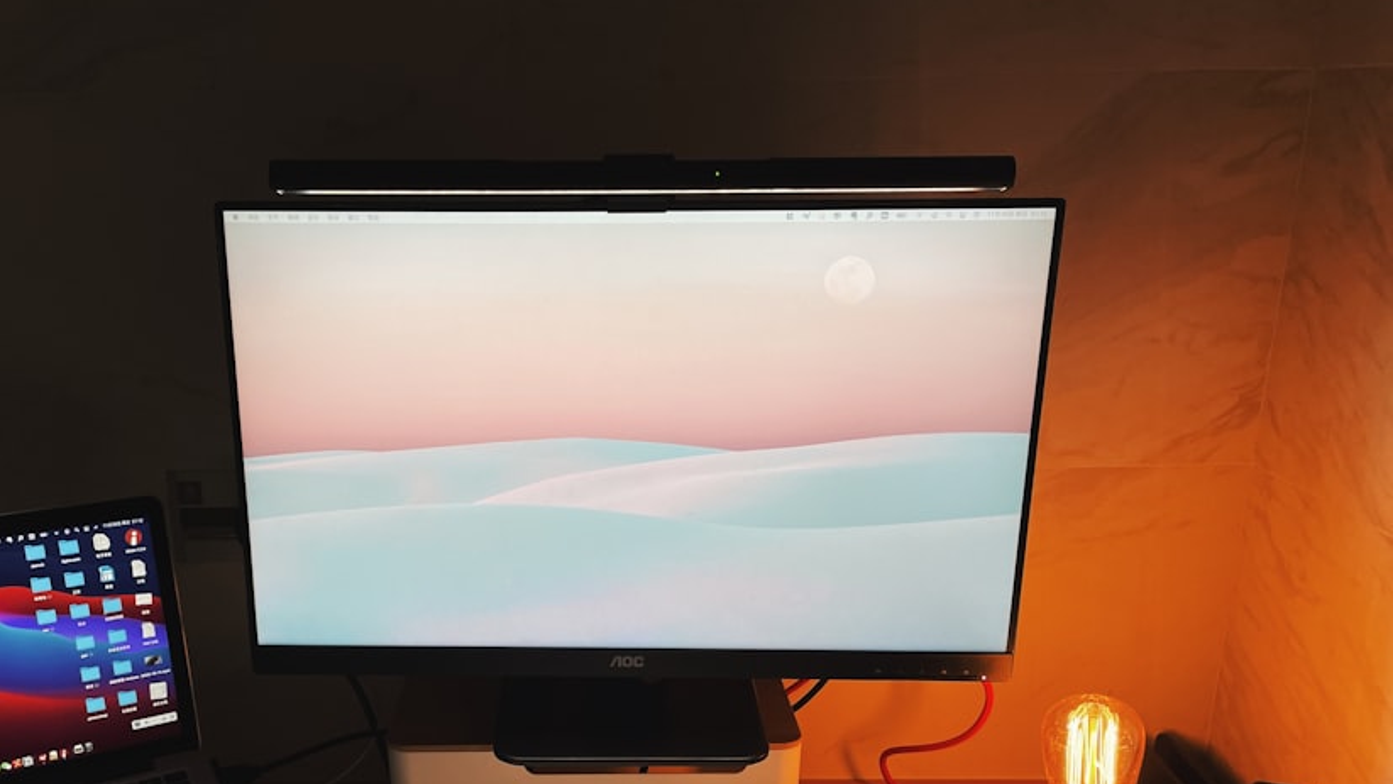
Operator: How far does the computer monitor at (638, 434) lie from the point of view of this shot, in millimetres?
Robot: 1298 mm
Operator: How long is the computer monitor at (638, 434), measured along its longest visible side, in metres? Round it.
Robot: 0.52 m
